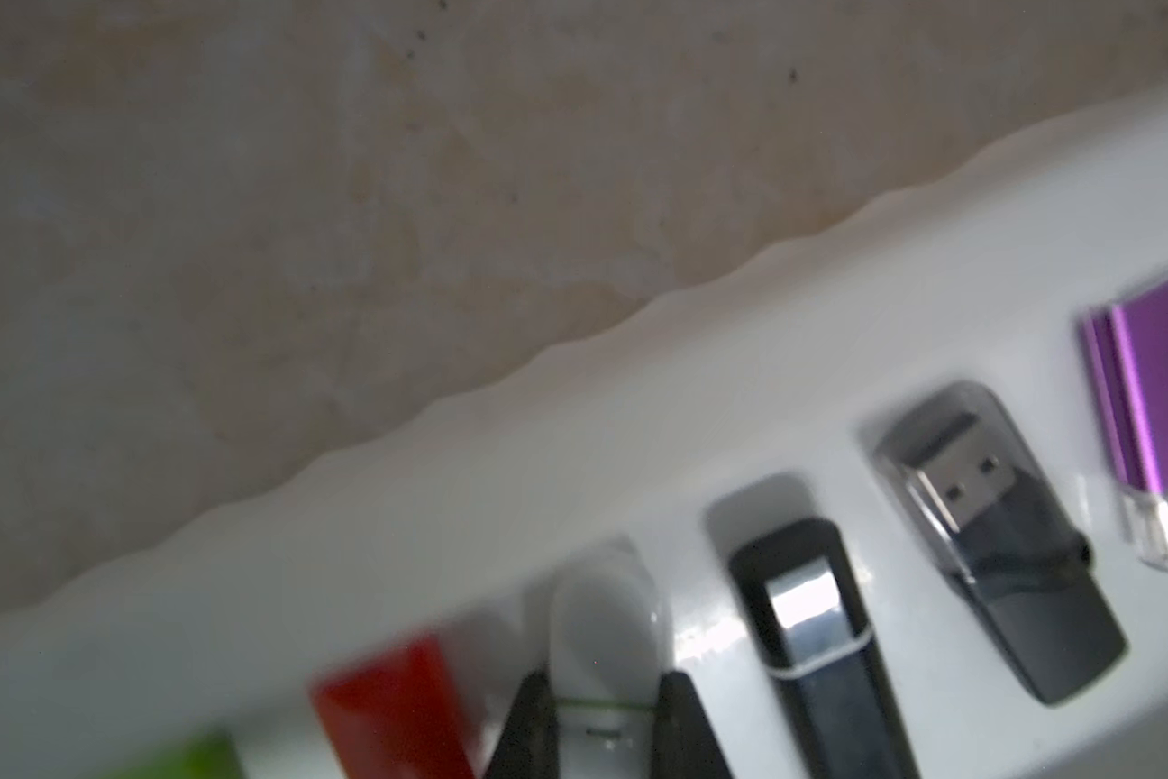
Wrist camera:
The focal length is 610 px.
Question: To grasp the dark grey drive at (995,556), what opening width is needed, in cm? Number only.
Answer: 2.0

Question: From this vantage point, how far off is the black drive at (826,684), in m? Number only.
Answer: 0.090

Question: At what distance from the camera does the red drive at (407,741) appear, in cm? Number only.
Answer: 9.1

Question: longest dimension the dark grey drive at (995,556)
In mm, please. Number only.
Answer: 51

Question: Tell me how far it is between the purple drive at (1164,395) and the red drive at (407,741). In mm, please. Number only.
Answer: 123

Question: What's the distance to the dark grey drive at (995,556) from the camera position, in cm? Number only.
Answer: 9.1

